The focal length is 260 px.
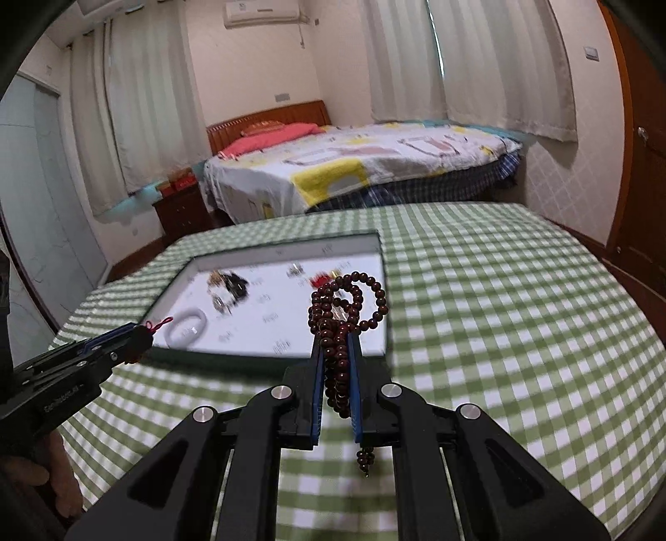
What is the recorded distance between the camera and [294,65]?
211.2 cm

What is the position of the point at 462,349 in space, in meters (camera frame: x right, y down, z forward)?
(0.117, 0.066, 0.212)

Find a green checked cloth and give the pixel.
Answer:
(499, 316)

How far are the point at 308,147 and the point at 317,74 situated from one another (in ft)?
6.963

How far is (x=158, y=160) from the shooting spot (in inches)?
68.67

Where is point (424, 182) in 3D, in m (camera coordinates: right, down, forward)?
(0.305, -0.338, 0.812)

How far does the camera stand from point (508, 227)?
14.76 inches

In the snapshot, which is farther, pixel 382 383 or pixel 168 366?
pixel 168 366

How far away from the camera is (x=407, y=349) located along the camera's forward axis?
228 mm

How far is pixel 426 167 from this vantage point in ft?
2.599

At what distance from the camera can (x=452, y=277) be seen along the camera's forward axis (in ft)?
0.974

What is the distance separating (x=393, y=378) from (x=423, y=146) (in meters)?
0.988

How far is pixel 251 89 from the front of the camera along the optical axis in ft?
6.642

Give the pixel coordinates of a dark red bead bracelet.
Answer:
(347, 303)

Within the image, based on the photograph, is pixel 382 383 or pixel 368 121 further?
pixel 368 121

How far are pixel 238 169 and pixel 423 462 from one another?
1.229 meters

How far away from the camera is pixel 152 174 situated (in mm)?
1765

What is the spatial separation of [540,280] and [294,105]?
291.1cm
